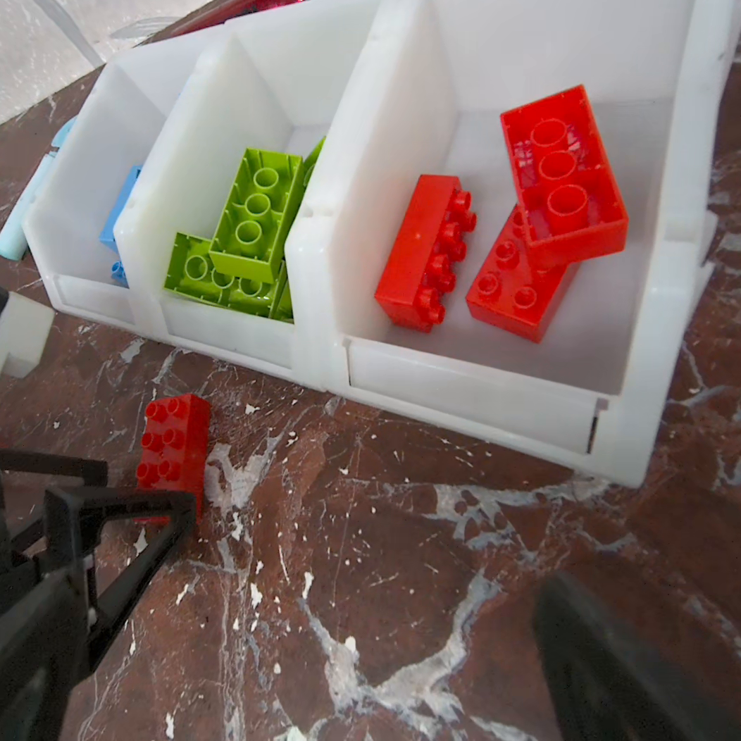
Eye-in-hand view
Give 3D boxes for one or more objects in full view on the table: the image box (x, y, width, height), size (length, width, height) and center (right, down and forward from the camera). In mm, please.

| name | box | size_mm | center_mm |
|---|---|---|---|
| red plastic object | [375, 175, 102, 157] | [67, 26, 36] | [30, -49, 230] |

